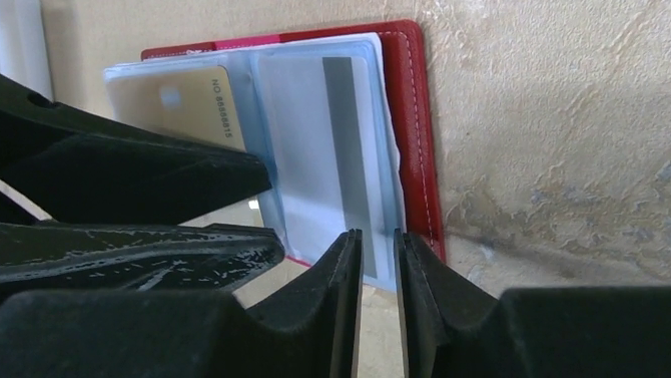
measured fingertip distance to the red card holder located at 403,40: 70 millimeters
